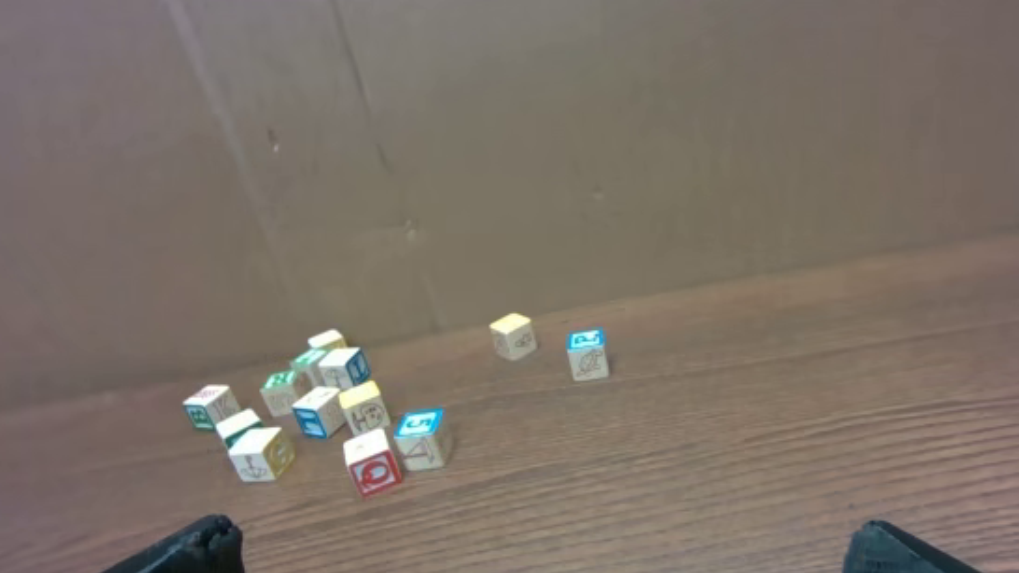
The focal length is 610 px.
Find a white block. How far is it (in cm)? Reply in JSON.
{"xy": [588, 340], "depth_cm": 48.2}
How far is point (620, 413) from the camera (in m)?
0.443
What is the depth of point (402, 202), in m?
0.589
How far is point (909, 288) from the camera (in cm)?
51.3
